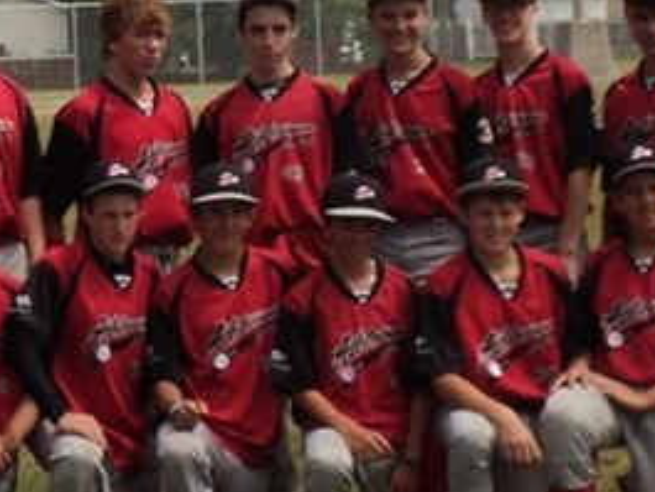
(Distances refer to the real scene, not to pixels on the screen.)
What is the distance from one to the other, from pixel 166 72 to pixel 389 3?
3106cm

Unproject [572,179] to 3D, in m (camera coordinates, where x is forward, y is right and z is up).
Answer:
(7.00, 0.81, 0.22)

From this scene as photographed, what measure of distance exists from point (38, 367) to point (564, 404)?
161cm

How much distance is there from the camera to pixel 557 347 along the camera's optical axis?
6678 millimetres

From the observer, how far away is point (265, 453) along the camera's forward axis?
6.55 metres

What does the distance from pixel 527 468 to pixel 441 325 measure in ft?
1.67

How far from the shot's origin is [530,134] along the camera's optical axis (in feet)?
22.8

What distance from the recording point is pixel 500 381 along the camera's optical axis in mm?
6561

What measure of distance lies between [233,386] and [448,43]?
110 feet

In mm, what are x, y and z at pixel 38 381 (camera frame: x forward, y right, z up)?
(6317, -876, -412)

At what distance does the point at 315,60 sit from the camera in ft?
122

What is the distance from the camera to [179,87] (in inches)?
1465

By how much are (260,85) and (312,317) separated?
36.0 inches

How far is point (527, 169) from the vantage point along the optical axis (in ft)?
22.9

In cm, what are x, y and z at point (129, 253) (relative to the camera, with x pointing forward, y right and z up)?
(660, -63, -2)

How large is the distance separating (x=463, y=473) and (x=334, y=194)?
3.06ft

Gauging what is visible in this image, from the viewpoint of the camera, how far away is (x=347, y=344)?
649 cm

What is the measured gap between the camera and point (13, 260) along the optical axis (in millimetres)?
6936
